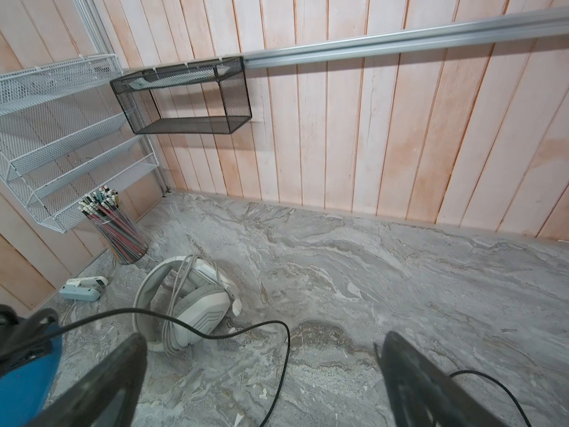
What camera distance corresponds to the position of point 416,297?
480mm

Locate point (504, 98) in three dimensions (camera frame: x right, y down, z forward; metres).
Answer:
(0.397, -0.197, 0.472)

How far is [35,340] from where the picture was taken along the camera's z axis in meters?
0.164

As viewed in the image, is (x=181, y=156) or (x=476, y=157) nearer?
(x=476, y=157)

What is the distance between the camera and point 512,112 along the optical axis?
48.1cm

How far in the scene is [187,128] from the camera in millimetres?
575

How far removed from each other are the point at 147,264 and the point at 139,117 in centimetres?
39.0

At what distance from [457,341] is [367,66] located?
500 mm

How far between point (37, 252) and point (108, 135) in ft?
1.149

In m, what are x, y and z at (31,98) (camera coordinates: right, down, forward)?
(-0.527, -0.224, 0.444)

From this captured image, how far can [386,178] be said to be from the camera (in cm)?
62.6

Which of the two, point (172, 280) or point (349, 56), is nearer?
point (349, 56)

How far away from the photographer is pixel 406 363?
87mm

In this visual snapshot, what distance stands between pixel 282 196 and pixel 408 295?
1.388ft

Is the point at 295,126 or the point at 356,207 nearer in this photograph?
the point at 295,126

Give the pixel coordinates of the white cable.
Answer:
(180, 281)

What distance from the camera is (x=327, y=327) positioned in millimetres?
448

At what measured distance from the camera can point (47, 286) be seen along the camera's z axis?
2.006 feet
